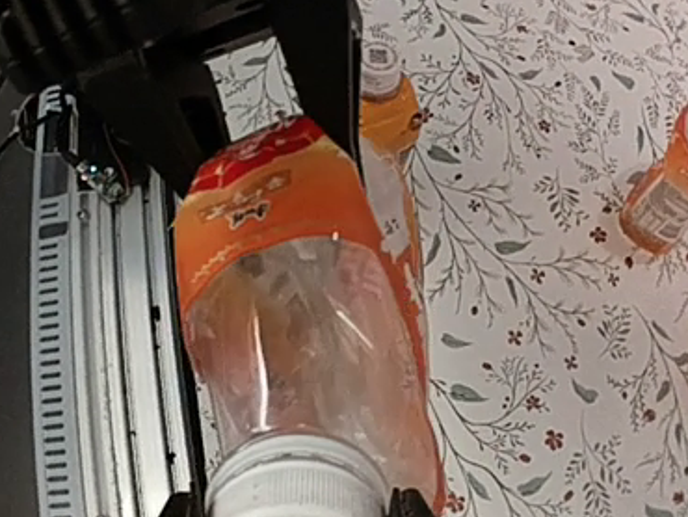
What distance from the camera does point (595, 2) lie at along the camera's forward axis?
704mm

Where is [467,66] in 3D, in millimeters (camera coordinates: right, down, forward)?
(134, -202, 647)

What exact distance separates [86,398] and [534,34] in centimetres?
59.8

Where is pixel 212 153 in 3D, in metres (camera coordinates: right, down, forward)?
(-0.038, -0.030, 0.177)

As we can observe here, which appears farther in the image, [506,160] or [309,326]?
[506,160]

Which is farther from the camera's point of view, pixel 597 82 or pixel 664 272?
pixel 597 82

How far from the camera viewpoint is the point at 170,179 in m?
0.17

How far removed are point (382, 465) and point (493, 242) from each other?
47.0 cm

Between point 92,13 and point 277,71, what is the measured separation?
0.58 meters

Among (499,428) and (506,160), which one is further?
(506,160)

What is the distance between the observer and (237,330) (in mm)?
120

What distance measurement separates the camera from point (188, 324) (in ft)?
0.43

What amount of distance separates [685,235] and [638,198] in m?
0.10

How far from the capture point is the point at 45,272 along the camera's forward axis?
1.716 feet

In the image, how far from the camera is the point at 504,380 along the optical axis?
508 mm

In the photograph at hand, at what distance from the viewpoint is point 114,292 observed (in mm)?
519

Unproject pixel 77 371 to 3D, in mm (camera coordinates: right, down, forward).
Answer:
(-219, 97, 489)

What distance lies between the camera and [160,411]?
0.48 m

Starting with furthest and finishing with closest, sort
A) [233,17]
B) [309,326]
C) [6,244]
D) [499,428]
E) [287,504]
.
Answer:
[6,244] > [499,428] > [233,17] > [309,326] > [287,504]

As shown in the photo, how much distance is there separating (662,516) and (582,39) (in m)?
0.51

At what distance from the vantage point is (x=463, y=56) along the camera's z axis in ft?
2.13

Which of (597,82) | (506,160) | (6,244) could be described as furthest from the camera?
(597,82)

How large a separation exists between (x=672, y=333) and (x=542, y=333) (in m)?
0.13
